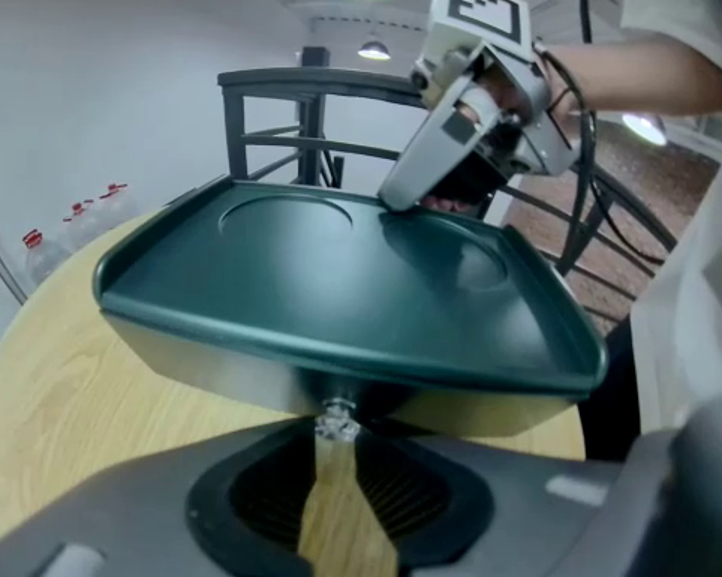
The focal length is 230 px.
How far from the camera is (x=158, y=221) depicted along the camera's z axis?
0.306 ft

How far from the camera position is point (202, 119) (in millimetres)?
1625

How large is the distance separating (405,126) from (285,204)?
3.519 m

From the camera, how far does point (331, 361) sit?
0.077 metres

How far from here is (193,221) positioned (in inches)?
4.46

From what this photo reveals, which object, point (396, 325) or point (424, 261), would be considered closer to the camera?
point (396, 325)

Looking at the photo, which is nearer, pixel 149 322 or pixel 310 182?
pixel 149 322

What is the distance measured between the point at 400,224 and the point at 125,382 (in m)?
0.214

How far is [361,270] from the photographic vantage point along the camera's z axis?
0.350 ft

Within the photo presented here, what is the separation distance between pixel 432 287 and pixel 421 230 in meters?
0.057

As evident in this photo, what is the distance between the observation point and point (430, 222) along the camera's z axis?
16.2 centimetres

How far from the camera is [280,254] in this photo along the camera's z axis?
0.104 metres

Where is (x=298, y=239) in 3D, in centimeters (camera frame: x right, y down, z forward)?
(-3.3, -2.7, 11.6)

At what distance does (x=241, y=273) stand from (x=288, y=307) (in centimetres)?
2.9

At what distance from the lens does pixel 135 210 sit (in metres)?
1.070

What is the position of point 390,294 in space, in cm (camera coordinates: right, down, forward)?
(1.3, 0.2, 9.8)

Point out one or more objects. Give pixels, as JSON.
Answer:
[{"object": "small metal drawer knob", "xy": [334, 421]}]

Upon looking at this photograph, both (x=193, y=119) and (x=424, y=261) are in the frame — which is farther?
(x=193, y=119)
